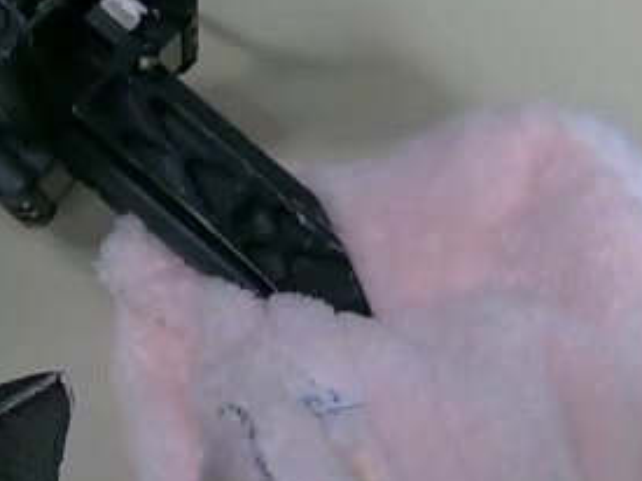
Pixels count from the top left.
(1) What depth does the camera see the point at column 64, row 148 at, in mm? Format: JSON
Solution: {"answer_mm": 192}
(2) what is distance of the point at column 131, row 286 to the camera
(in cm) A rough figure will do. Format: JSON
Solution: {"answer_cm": 20}
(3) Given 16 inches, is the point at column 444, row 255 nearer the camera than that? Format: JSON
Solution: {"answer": true}
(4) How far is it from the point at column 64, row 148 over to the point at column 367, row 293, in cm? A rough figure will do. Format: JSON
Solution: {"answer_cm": 7}
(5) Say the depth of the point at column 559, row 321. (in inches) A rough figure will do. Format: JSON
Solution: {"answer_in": 7}
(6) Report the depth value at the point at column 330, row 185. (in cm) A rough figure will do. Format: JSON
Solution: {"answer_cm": 22}
